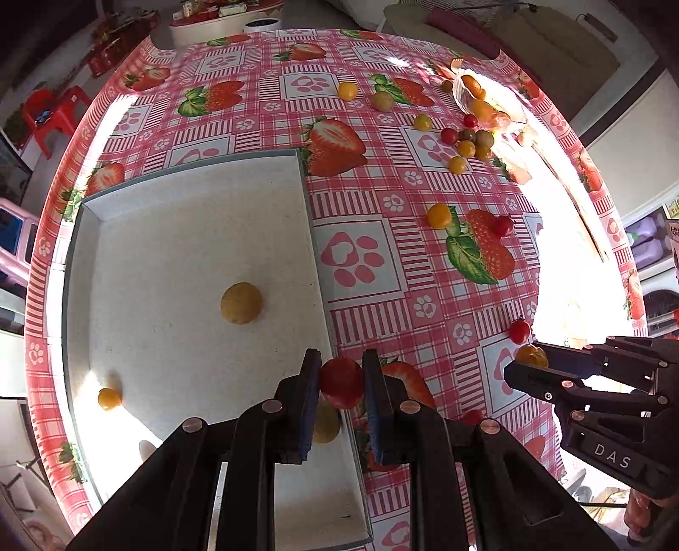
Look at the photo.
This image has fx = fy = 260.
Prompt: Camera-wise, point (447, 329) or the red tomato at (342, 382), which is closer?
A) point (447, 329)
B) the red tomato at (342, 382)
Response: B)

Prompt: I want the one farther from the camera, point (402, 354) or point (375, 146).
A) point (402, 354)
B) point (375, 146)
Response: B)

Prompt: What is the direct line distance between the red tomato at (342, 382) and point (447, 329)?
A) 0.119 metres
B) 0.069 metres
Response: A)

